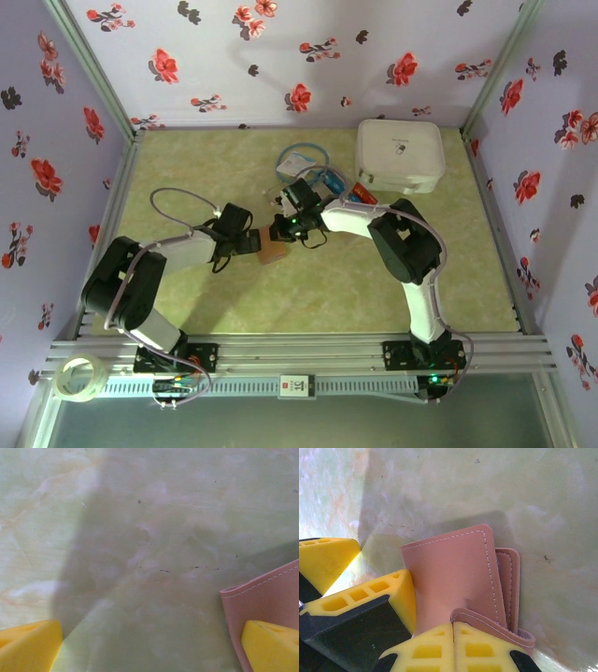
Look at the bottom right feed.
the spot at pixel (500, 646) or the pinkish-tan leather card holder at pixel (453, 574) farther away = the pinkish-tan leather card holder at pixel (453, 574)
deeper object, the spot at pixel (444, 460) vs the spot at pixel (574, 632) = the spot at pixel (444, 460)
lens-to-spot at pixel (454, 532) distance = 10 cm
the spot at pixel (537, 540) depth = 8 cm
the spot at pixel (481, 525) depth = 9 cm
